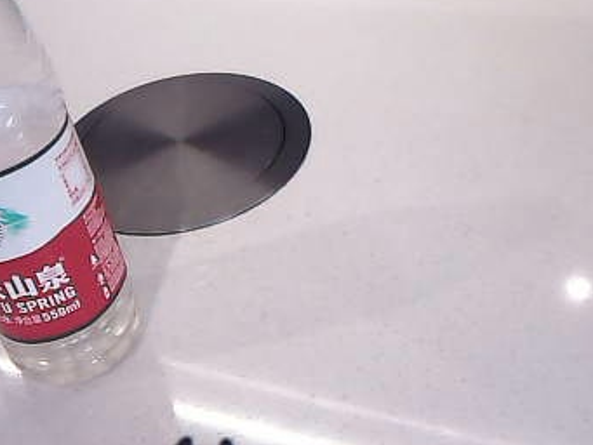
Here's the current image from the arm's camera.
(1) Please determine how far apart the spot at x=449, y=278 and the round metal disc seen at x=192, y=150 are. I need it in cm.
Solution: Estimated: 18.8 cm.
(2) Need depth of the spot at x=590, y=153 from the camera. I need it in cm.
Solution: I'd estimate 45.8 cm.
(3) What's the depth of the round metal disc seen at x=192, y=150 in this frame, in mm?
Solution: I'd estimate 496 mm.
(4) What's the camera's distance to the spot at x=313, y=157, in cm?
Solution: Depth: 48.2 cm.
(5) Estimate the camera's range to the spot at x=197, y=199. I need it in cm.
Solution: The spot at x=197, y=199 sits about 46.1 cm away.
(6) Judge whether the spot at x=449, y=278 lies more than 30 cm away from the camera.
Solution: yes
